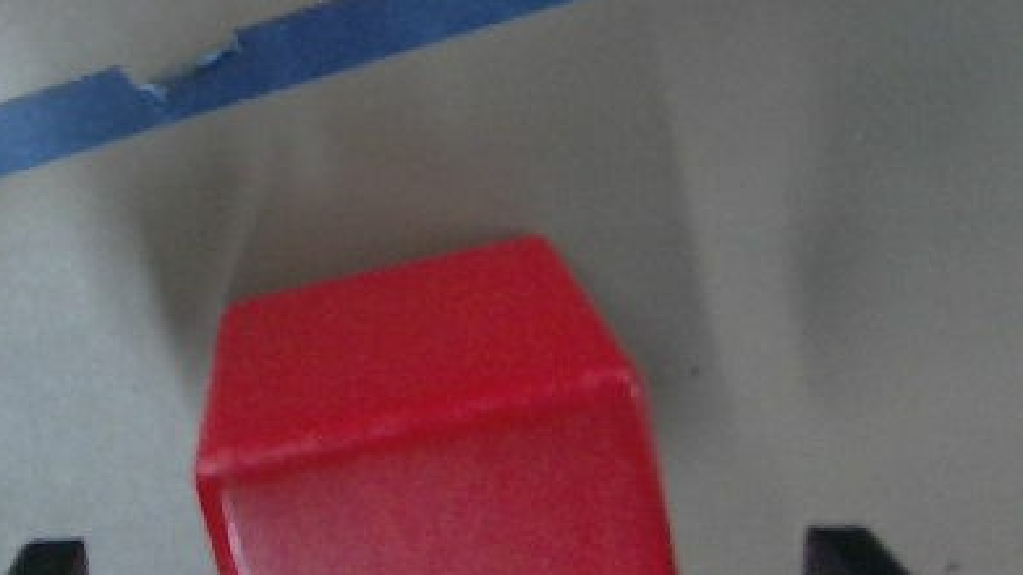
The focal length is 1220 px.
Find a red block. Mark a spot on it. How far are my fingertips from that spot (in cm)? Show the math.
Where the fingertips would meet: at (437, 563), depth ~ 16.0 cm
Red block: at (433, 492), depth ~ 12.8 cm
Ahead = object depth - fingertip depth = 12.8 - 16.0 = -3.2 cm
Right of the fingertips ~ -0.3 cm
Down from the fingertips ~ -1.9 cm
Straight-line distance = sqrt(ahead**2 + right**2 + down**2) = sqrt((-3.2)**2 + (-0.3)**2 + (-1.9)**2) = 3.7 cm
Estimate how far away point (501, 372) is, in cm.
13.3
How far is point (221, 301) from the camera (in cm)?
17.4
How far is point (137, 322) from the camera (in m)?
0.17
